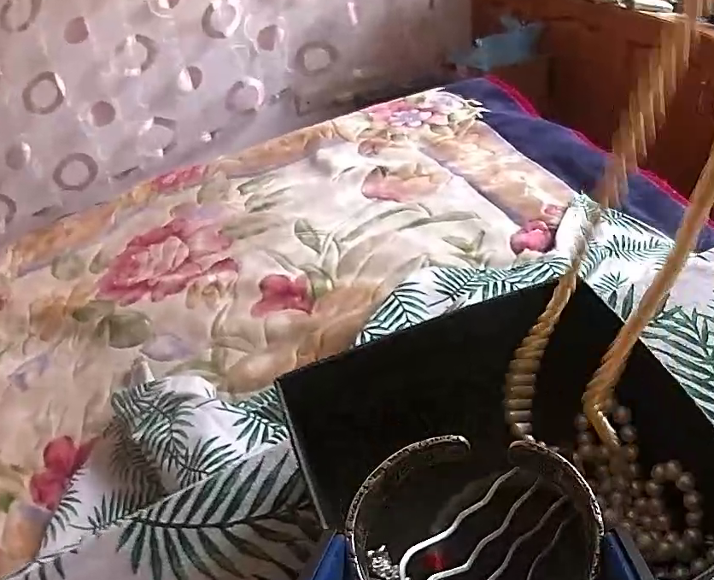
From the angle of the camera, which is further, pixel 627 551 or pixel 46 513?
pixel 46 513

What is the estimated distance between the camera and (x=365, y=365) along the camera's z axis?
0.618 ft

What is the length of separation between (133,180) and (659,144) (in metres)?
1.74

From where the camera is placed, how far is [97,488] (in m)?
0.53

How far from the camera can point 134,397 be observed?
578 mm

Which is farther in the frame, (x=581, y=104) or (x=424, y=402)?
(x=581, y=104)

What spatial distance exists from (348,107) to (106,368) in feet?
5.04

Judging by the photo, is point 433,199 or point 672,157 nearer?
point 433,199

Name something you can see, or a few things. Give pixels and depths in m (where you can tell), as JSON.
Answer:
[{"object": "silver wavy hair fork", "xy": [503, 552], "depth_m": 0.166}, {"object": "pearl necklace", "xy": [648, 500]}, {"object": "floral quilt", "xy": [204, 253], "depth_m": 0.911}, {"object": "black open jewelry box", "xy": [392, 407], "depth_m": 0.197}]

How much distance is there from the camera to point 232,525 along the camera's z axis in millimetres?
204

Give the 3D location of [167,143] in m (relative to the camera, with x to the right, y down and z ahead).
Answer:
(-0.697, -0.547, 1.779)

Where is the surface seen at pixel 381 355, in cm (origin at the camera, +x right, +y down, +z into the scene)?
(0.9, 2.4, 18.9)

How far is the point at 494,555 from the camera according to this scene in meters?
0.17

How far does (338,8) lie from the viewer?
173.4cm

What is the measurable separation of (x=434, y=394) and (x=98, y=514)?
48.6cm

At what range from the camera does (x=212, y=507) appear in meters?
0.21

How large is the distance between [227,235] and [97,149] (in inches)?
42.74

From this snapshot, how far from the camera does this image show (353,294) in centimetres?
73.4
